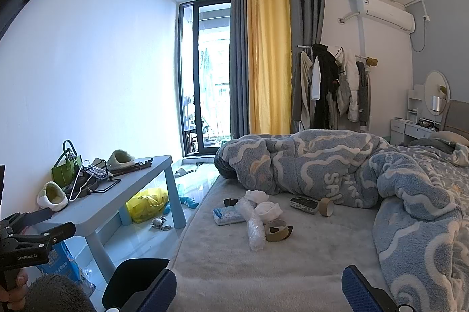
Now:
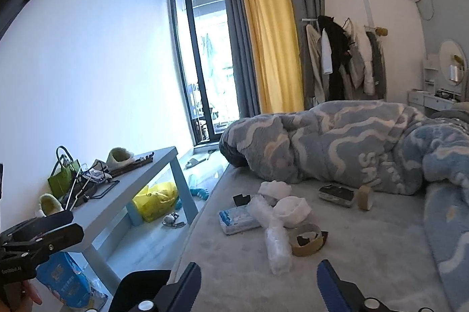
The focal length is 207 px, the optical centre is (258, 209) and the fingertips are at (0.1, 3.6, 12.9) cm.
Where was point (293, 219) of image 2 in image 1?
[268, 217]
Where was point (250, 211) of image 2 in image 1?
[237, 209]
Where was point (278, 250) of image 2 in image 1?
[256, 233]
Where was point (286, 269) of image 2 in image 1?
[261, 247]
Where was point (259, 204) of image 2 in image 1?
[244, 204]
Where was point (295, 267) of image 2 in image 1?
[267, 247]
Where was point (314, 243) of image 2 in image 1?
[281, 232]
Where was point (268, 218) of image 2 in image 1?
[250, 214]
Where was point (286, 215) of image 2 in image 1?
[263, 213]
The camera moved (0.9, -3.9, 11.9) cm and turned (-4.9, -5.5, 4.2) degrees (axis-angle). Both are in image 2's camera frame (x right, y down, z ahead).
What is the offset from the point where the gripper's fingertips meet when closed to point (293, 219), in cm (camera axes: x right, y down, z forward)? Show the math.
Match in image 1: (268, 217)
Lens distortion: small
Without the rotation = (268, 217) rotated by (4.9, 5.5, -4.2) degrees = (288, 198)
Shift in y = 198 - 219 = -21 px
Pixels from centre = 198 - 209 = -11 px
Depth = (focal length * move down - pixels from centre * move ahead) / shift = (207 * (-3.9) - (-11) * 11.9) / (-21) = (-807.3 - (-130.9)) / (-21) = -676.4 / (-21) = 32.2 cm
Right of the camera ~ 5.6 cm
Down from the camera ~ 1.6 cm
Offset = (right, down, depth) - fingertips = (5.6, 1.6, 32.2) - (0.1, 3.6, 12.9) = (5.5, -2.0, 19.3) cm
Between the fingers? no
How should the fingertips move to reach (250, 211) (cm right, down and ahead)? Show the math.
Match in image 1: (237, 209)
Lens distortion: small
Without the rotation = (237, 209) rotated by (4.9, 5.5, -4.2) degrees = (256, 192)
Shift in y = 192 - 211 = -19 px
Pixels from centre = 192 - 209 = -17 px
Depth = (focal length * move down - pixels from centre * move ahead) / shift = (207 * (-3.9) - (-17) * 11.9) / (-19) = (-807.3 - (-202.3)) / (-19) = -605 / (-19) = 31.8 cm
Right of the camera = (x - centre x) * depth / focal length = (250 - 258) * 31.8 / 207 = -1.2 cm
Down from the camera = (y - centre y) * depth / focal length = (211 - 209) * 31.8 / 207 = 0.3 cm
Offset = (right, down, depth) - fingertips = (-1.2, 0.3, 31.8) - (0.1, 3.6, 12.9) = (-1.3, -3.3, 18.9) cm
Between the fingers? no
